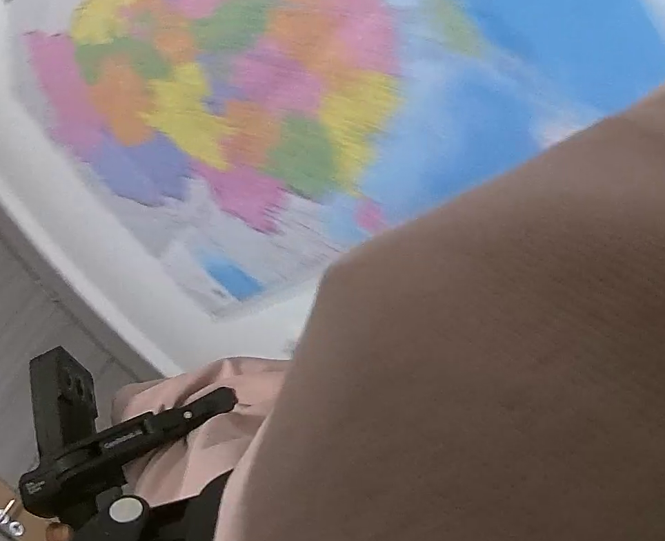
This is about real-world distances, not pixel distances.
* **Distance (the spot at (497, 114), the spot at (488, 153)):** 3.0 centimetres
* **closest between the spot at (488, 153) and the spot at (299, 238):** The spot at (488, 153)
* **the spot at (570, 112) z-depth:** 20.3 centimetres
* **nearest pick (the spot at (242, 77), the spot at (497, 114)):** The spot at (497, 114)
